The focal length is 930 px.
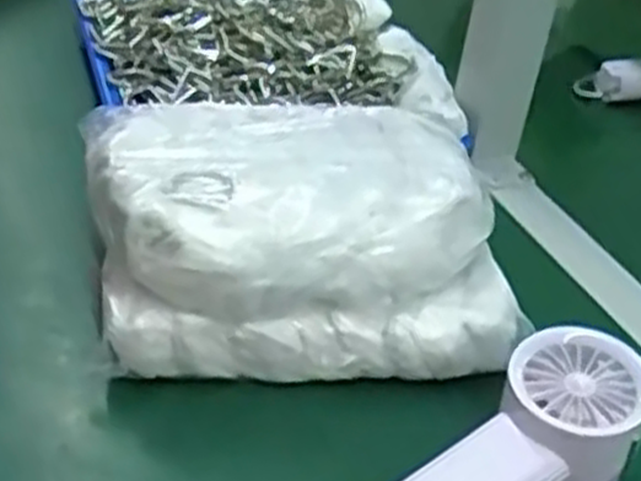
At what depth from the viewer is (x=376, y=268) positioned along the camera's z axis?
45.6 cm

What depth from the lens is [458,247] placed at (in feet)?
1.59

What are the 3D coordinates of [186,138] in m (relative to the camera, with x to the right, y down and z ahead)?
(-0.074, -0.056, 0.512)

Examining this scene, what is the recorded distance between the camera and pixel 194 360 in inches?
18.19

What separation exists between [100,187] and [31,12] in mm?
426

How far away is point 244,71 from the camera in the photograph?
675 mm

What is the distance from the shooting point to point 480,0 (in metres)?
0.64

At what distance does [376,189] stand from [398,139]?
7.4 centimetres

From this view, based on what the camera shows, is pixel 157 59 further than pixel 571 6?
No

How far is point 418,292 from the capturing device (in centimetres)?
48.3

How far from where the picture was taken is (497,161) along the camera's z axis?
0.69 m

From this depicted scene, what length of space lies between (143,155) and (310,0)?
1.062ft

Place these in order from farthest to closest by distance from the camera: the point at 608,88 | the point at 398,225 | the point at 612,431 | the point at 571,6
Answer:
1. the point at 571,6
2. the point at 608,88
3. the point at 398,225
4. the point at 612,431

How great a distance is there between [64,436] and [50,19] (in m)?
0.51

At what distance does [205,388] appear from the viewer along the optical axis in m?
0.48

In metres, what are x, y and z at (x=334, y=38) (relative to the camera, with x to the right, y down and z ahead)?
(0.011, -0.155, 0.718)

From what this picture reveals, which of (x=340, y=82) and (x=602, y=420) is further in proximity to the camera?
(x=340, y=82)

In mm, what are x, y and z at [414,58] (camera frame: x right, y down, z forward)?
(71, -137, 704)

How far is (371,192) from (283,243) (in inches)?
2.29

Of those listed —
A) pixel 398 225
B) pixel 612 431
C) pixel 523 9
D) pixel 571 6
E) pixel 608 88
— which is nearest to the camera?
pixel 612 431

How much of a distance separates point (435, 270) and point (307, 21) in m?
0.33

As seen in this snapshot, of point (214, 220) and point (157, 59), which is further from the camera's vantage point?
point (157, 59)

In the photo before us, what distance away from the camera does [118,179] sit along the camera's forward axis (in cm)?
47.1
